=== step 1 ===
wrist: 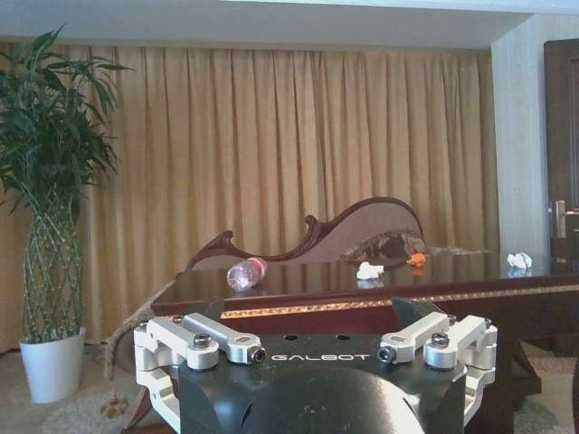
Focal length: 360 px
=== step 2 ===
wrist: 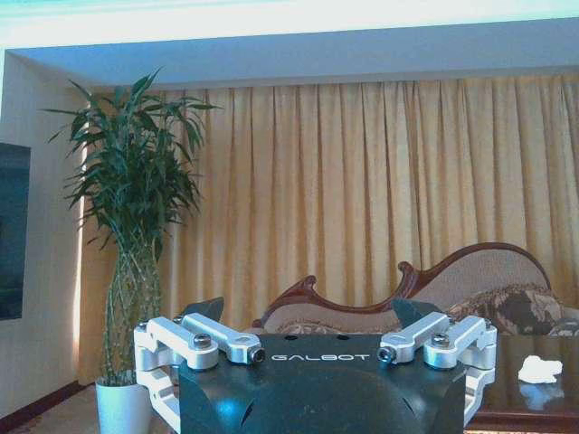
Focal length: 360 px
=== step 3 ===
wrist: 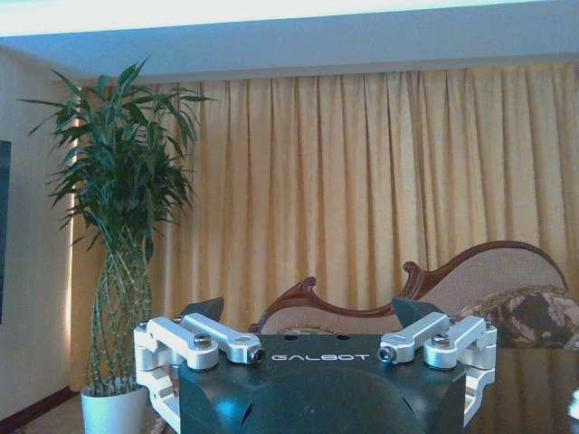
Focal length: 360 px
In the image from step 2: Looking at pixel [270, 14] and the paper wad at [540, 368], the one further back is pixel [270, 14].
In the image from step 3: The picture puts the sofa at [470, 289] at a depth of 6.1ft.
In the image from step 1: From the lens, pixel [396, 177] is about 10.2ft away.
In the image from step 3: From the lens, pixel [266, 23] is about 6.4ft away.
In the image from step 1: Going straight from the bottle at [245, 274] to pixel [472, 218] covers 9.6ft.
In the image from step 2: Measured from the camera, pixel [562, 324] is 4.8ft away.
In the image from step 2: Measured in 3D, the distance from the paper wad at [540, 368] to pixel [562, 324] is 3.8ft.
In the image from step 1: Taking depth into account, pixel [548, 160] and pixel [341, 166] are 4.8ft apart.
